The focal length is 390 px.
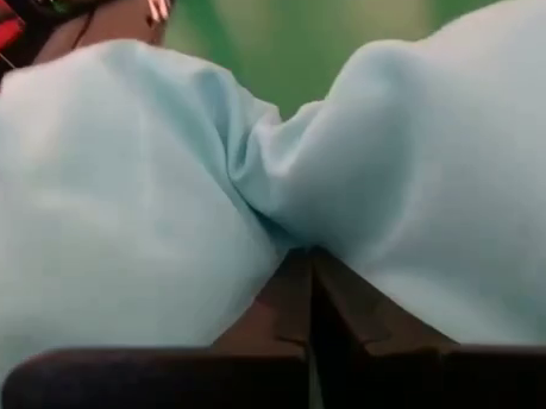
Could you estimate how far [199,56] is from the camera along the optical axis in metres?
0.328

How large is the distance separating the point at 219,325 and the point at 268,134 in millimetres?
53

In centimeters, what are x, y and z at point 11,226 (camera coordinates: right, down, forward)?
(-7.3, 0.6, 10.6)

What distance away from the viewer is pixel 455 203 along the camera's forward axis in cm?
9.5

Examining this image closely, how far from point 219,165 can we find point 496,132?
72 millimetres

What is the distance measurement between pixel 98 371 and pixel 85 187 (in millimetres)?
86

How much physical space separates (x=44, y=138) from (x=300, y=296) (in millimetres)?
89

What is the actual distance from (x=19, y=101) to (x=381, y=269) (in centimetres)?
11.8

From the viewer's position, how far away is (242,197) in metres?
0.112

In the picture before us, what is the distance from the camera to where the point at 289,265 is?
90 mm

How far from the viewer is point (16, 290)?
0.102 metres

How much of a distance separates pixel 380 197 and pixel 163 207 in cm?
5.8

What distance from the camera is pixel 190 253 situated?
104mm

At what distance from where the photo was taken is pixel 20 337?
3.95 inches

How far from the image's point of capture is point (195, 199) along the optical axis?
4.24 inches

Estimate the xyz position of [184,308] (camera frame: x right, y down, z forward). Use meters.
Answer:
(-0.024, 0.028, 0.103)

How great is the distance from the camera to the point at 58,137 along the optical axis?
111 mm

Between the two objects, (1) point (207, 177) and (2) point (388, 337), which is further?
(1) point (207, 177)

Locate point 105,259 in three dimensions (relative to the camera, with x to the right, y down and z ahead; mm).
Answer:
(-45, 15, 104)

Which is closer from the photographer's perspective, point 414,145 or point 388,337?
point 388,337

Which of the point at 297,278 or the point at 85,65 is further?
the point at 85,65

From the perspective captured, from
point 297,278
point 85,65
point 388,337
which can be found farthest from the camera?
point 85,65

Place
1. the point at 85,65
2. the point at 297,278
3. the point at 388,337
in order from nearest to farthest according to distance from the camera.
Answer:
1. the point at 388,337
2. the point at 297,278
3. the point at 85,65
